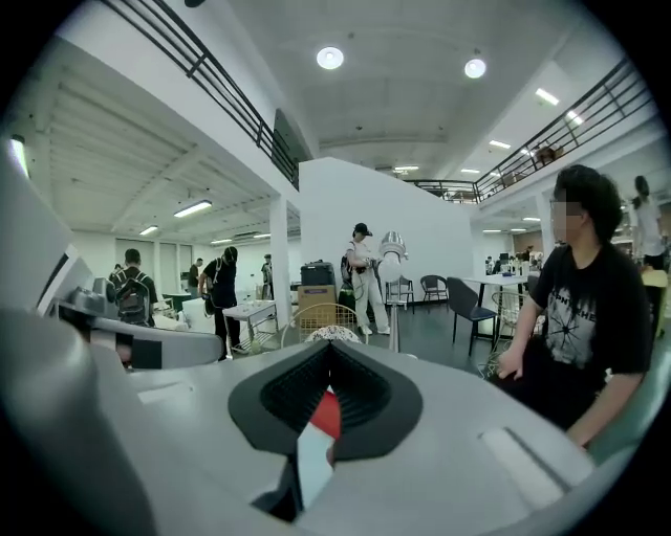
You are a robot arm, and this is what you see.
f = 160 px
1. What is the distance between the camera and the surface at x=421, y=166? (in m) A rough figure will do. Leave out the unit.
5.82
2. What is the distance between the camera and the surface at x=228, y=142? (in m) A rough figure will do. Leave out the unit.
1.34
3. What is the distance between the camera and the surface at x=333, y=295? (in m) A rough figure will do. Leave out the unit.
2.41
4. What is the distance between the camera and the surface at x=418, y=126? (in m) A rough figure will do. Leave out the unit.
3.87
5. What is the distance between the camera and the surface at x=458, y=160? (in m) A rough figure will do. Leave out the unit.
3.96
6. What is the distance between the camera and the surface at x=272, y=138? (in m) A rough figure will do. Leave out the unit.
2.49
